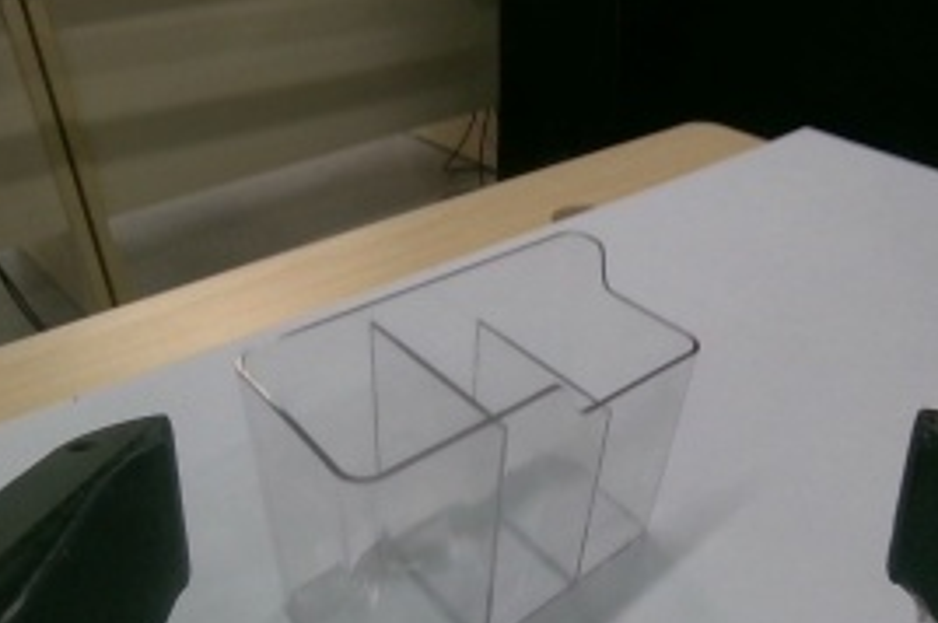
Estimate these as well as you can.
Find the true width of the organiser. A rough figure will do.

0.14 m

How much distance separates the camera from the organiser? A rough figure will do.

0.18 m

